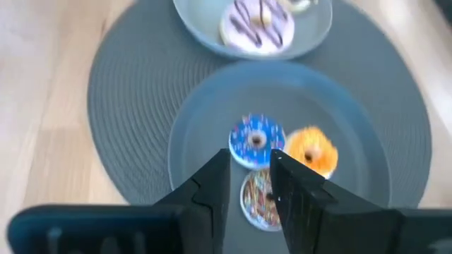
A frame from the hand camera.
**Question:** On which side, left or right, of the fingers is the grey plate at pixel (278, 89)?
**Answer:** right

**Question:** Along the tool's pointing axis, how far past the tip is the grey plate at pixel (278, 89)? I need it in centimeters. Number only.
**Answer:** 15.0

